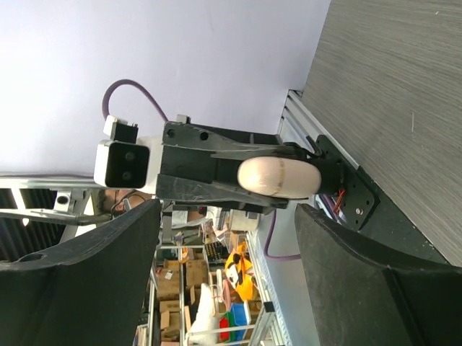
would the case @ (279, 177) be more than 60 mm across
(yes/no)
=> No
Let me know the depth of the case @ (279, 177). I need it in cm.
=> 15.5 cm
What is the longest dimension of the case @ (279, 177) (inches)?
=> 2.0 in
